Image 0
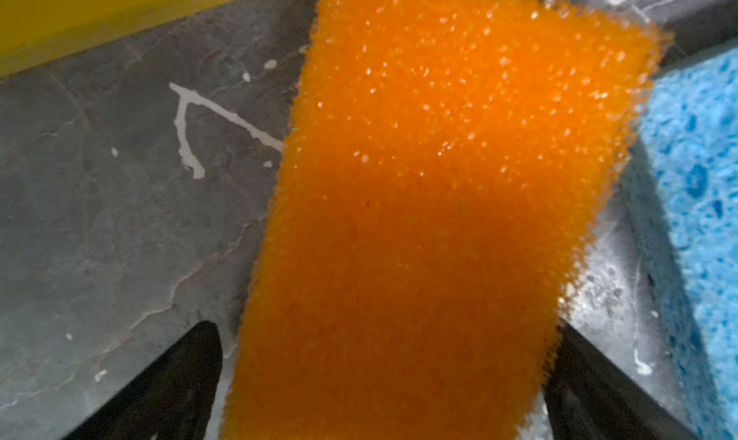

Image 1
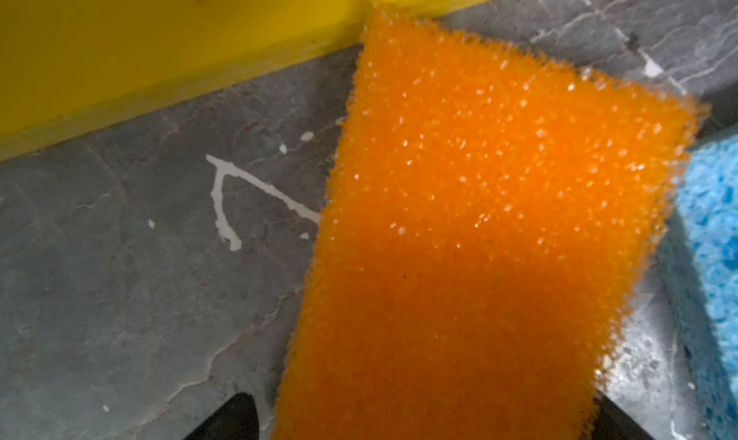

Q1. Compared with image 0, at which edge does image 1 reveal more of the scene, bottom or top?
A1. top

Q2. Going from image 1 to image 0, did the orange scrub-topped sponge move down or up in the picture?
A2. up

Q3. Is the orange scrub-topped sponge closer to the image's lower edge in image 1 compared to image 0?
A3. yes

